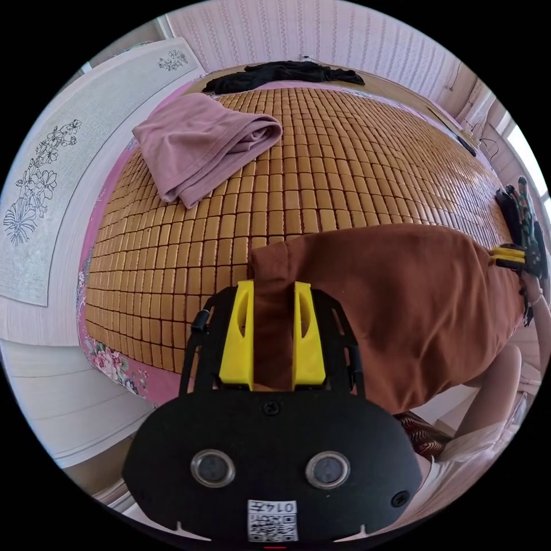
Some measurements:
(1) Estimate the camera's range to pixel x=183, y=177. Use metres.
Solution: About 0.213 metres
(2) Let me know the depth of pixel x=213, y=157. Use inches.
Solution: About 8.5 inches
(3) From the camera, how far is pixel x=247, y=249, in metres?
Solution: About 0.209 metres
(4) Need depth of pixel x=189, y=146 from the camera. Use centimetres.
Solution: About 20.1 centimetres
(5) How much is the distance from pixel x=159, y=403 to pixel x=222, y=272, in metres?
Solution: About 0.268 metres
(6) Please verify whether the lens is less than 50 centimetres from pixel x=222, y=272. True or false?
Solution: True
